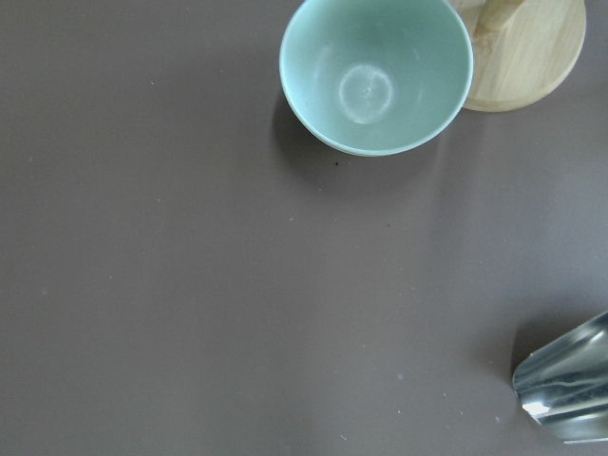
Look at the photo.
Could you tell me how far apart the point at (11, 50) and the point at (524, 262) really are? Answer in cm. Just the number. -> 46.2
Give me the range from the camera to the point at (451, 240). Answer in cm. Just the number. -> 35.1
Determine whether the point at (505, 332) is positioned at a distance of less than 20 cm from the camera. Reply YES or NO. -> NO.
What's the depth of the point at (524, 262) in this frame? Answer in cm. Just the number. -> 34.8
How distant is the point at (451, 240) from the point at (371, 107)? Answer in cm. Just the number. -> 12.5
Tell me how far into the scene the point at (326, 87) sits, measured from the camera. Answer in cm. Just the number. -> 35.4
